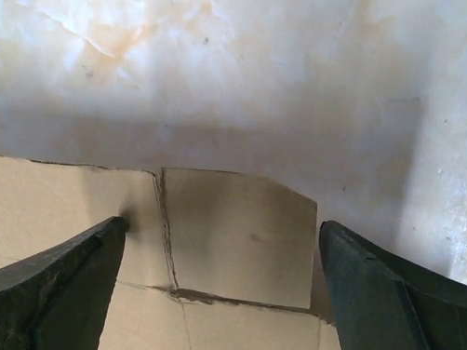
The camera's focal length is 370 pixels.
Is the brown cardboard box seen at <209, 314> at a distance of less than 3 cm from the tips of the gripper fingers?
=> Nope.
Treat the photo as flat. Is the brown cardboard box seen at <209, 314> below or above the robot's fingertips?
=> Below.
